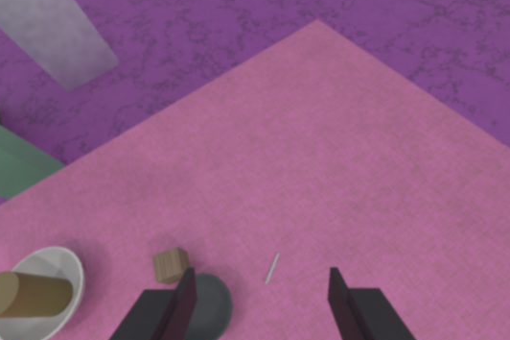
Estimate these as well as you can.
Q: Side offset from my fingertips to the bowl at (42, 327) in cm? Answer in a sentence.
A: The lateral shift required before the jaws line up with the bowl at (42, 327) is 27.6 cm left.
Q: State the gripper-frame displacement from the fingertips to the cylinder at (23, 296). Give it in cm. Answer in a sentence.
A: Relative to the gripper's fingertips, the cylinder at (23, 296) is positioned 25.8 cm left, 9.2 cm down and 10.8 cm forward.
Q: Measure how far the point at (457, 244) is from the gripper's fingertips. Give it in cm. Answer in a sentence.
A: The separation between the fingertips and the point at (457, 244) measures 27.2 cm.
Q: For the bowl at (209, 312), what's the left/right correction for the gripper in cm? Answer in a sentence.
A: In the left-right direction, the bowl at (209, 312) is displaced from the claw by 6.3 cm left.
Q: Which way should you move, and how far in each direction, so you point directly at the point at (329, 98) in cm? Answer in a sentence.
A: To line the gripper up with the point at (329, 98), it should move 11.0 cm right and 12.4 cm up.
Q: Tell me if the tool tip is pointed at the point at (222, 291) with no more than 5 cm of miss. (Y/N)
A: N
Q: How far in the gripper's pointing direction does the bowl at (42, 327) lie beyond the fingertips in cm? Answer in a sentence.
A: The approach depth from the fingertips to the bowl at (42, 327) is about 13.2 cm.
